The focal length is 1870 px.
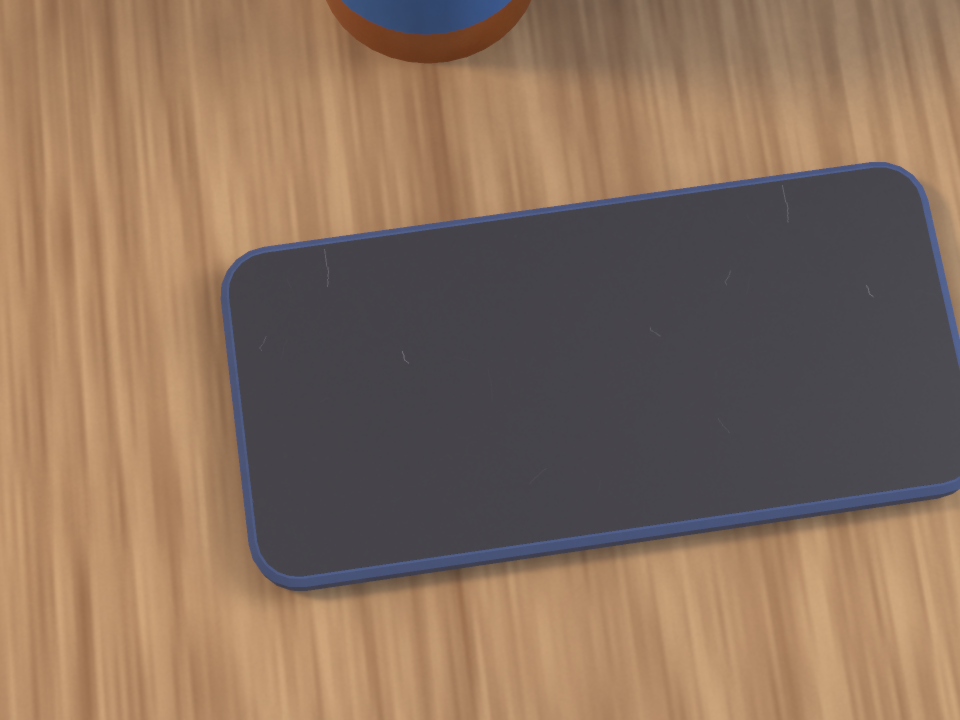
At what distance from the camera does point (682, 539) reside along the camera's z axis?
39.1 cm

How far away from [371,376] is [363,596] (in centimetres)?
4.6

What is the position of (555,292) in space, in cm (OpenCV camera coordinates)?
(1.6, -1.4, 39.8)

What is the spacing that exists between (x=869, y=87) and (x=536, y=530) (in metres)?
0.128

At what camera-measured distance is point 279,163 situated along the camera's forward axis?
1.361ft

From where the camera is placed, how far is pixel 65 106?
0.419m

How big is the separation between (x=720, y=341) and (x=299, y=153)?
10.3 centimetres

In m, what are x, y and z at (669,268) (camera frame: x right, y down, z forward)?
(0.041, -0.020, 0.399)

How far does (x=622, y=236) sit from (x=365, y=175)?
59 mm

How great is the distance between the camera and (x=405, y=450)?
15.29 inches

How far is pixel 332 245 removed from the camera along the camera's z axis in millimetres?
401

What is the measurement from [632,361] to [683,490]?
0.097ft

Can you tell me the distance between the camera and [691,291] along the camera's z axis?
0.398m

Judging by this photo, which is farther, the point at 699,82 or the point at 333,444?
the point at 699,82

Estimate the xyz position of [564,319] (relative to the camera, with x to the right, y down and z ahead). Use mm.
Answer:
(18, -9, 396)

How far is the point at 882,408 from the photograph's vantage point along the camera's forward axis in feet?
1.281

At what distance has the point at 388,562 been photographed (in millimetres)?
382

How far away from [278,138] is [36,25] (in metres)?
0.062

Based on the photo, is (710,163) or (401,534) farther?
(710,163)

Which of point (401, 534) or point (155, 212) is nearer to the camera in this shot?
point (401, 534)

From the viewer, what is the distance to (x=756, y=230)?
401 mm
